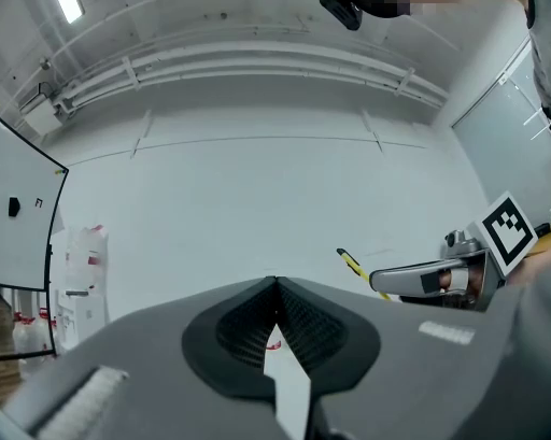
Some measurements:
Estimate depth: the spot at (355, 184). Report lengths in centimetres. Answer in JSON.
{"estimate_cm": 124.5}

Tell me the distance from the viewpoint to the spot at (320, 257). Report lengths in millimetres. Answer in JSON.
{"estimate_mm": 1067}

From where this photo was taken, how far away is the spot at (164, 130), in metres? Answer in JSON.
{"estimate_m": 1.240}

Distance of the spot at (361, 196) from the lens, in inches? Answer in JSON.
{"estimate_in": 48.0}

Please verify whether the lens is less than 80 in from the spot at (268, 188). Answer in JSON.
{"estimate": true}

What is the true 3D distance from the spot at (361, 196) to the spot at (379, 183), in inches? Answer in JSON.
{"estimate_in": 10.5}

